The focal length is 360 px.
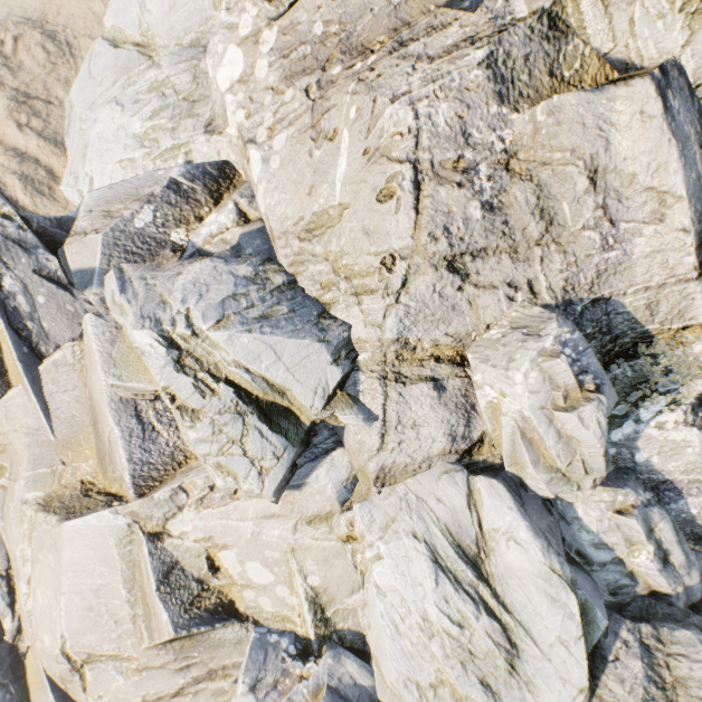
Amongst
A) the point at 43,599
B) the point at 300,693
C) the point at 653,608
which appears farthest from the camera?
the point at 43,599

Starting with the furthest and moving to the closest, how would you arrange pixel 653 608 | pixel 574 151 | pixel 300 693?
pixel 300 693, pixel 653 608, pixel 574 151

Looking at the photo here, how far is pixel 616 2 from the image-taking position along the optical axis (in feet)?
23.0

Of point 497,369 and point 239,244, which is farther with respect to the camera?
point 239,244

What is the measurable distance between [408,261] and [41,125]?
70.7ft

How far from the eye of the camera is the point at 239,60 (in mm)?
8955

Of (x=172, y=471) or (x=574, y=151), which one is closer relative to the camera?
(x=574, y=151)

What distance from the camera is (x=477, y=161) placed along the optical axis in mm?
7843

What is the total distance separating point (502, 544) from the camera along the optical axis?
27.0 ft

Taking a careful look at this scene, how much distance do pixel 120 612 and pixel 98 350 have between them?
7187mm

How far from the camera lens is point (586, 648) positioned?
7823 mm

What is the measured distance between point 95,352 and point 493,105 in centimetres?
1125

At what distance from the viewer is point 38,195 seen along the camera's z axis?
16222mm

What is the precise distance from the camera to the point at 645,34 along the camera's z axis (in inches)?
280

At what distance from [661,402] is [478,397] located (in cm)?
425

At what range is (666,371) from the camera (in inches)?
331

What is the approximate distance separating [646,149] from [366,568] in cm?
1134

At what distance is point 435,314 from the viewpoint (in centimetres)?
822

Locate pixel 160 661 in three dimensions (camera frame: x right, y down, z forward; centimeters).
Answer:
(-531, 864, 994)

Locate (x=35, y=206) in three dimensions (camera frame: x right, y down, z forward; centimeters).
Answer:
(-1431, -655, 1616)

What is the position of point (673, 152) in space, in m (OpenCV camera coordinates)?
(6.42, -3.95, 7.14)

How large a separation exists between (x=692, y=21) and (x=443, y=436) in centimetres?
938
